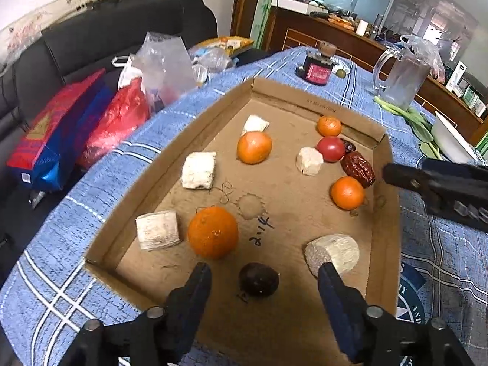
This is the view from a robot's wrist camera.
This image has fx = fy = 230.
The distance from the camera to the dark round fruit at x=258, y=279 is 14.1 centimetres.
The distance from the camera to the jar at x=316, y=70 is 37.1 centimetres.
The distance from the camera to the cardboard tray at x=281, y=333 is 14.1 centimetres.
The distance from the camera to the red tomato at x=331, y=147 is 23.8 centimetres.
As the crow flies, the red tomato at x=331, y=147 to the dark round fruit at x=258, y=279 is 16.7 centimetres.
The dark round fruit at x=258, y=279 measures 2.6 centimetres across.
